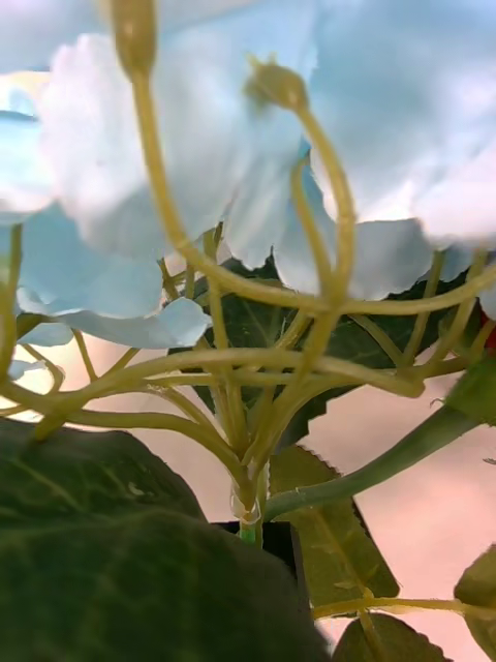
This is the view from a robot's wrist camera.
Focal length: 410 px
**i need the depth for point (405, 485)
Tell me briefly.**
Roughly 14.1cm from the viewpoint.

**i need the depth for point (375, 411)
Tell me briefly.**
Roughly 14.0cm from the viewpoint.

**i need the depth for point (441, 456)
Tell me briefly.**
Roughly 13.5cm from the viewpoint.

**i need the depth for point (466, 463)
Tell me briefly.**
Roughly 13.3cm from the viewpoint.

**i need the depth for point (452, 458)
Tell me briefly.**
Roughly 13.4cm from the viewpoint.

